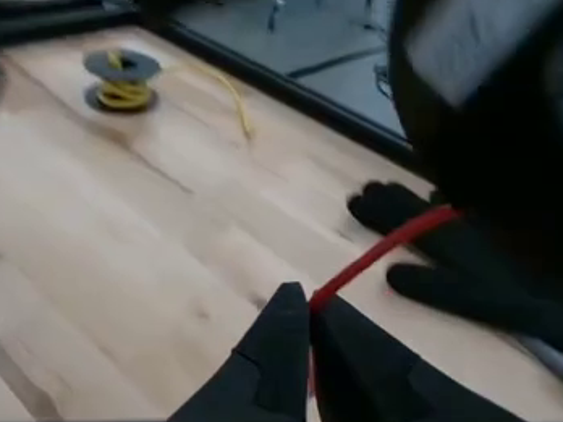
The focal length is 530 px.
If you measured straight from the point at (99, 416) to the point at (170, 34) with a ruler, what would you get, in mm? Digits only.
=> 482
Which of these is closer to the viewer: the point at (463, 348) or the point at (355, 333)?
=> point at (355, 333)
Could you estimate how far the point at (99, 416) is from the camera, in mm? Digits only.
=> 240
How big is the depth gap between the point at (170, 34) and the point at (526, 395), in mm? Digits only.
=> 312
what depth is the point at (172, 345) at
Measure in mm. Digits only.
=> 280
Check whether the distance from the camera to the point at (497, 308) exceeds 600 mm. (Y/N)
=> N
